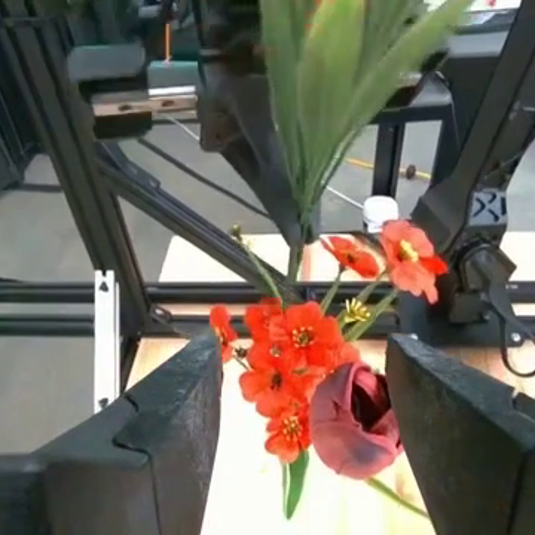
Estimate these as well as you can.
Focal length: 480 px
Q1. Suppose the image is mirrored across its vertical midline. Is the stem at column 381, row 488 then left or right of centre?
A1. Left.

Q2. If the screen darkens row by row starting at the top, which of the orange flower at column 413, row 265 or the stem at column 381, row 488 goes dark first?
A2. The orange flower.

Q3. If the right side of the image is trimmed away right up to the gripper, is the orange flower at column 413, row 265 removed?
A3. Yes.

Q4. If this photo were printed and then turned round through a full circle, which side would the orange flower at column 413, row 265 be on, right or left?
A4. Right.

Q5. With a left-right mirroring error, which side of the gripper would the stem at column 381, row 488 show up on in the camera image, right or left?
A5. Left.

